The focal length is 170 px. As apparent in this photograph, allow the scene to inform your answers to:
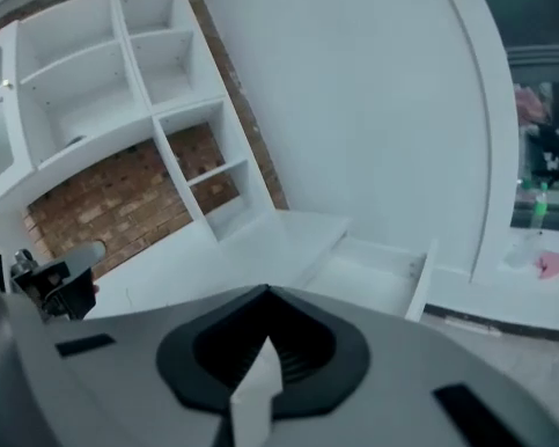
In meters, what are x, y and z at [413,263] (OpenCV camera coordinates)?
(0.313, 0.100, 0.352)

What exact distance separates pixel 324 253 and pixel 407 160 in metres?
0.429

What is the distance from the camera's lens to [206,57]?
45.9 centimetres

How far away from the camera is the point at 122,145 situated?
484 millimetres

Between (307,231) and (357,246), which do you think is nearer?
(357,246)

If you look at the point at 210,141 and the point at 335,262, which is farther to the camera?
the point at 210,141

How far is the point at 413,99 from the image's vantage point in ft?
1.211

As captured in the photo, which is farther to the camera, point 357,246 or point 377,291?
point 357,246

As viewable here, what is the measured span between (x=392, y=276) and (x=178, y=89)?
3.556 feet

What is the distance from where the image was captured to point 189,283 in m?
0.498

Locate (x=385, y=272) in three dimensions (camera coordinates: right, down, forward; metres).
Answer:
(0.278, 0.134, 0.416)

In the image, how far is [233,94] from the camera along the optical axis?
0.819 m

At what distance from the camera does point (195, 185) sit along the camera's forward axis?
2.616 ft

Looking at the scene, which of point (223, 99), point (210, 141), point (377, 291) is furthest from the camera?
point (210, 141)

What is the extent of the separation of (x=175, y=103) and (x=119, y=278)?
737mm

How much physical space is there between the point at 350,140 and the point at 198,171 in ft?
2.357

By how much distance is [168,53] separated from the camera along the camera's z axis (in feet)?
1.489

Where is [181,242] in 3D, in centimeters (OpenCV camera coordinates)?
(-44.1, 9.3, 72.4)

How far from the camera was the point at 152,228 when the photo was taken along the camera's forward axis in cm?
70.8

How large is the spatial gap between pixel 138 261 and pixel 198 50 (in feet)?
3.004

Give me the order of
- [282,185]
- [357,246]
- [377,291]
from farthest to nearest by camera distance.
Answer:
[282,185] → [357,246] → [377,291]

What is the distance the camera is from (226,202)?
910 millimetres

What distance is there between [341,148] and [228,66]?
0.838 m
